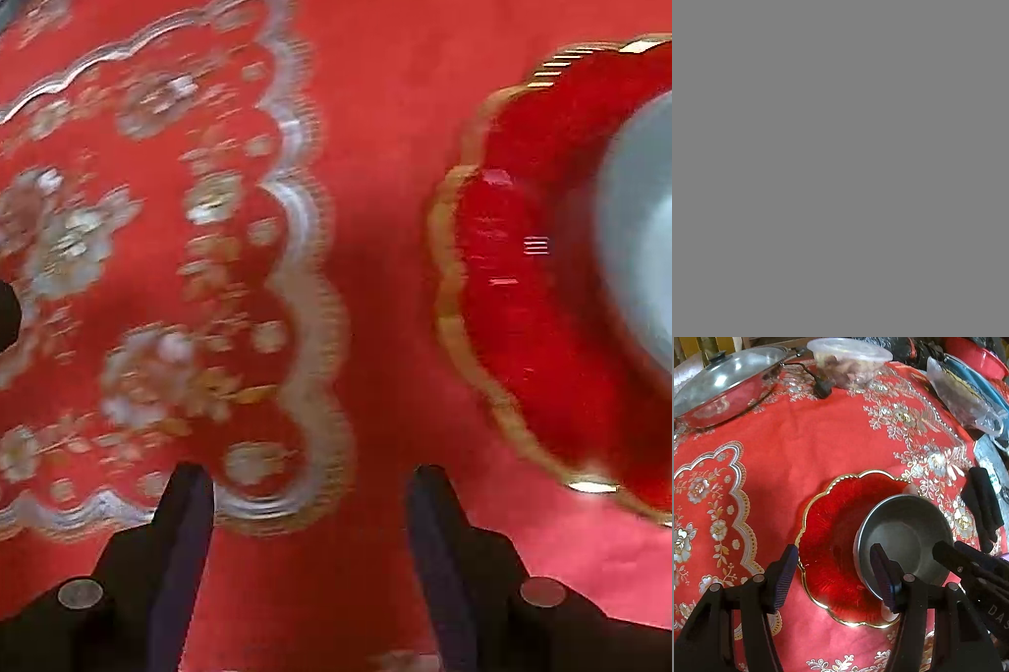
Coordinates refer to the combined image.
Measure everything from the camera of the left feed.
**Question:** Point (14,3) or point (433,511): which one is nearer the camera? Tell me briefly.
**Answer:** Should be point (433,511).

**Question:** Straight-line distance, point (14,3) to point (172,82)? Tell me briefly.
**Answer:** Roughly 23.3 centimeters in a straight line.

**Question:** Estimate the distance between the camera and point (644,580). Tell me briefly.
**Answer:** Close to 16.3 centimeters.

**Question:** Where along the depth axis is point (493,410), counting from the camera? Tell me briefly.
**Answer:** About 17.0 centimeters from the camera.

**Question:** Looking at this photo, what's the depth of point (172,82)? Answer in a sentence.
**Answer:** That's 28.8 centimeters.

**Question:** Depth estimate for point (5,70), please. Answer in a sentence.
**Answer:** The depth is 35.8 centimeters.

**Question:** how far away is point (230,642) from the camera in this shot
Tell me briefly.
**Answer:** Approximately 20.2 centimeters.

